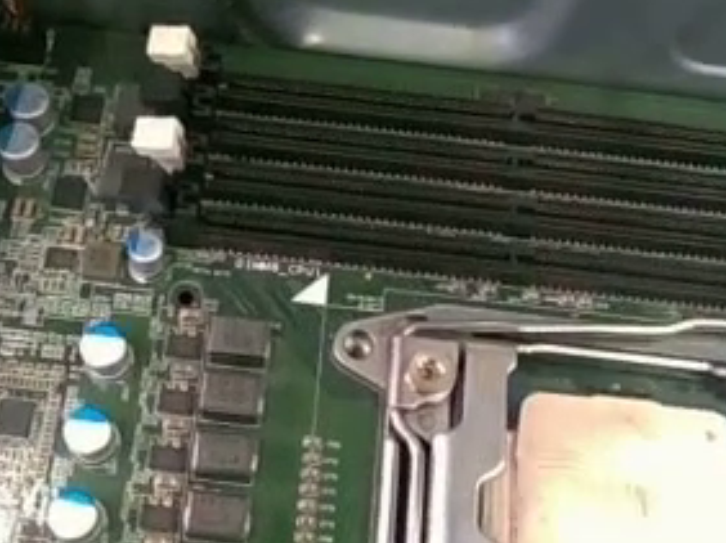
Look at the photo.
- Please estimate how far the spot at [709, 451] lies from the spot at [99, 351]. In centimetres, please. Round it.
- 11 cm
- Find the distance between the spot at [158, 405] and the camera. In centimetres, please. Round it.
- 18 cm
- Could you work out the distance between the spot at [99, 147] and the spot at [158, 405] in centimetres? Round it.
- 5 cm
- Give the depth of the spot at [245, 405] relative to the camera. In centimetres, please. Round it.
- 17 cm
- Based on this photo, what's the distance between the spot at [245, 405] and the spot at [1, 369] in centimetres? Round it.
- 4 cm
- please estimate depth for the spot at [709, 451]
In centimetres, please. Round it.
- 18 cm
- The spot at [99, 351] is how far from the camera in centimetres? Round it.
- 17 cm
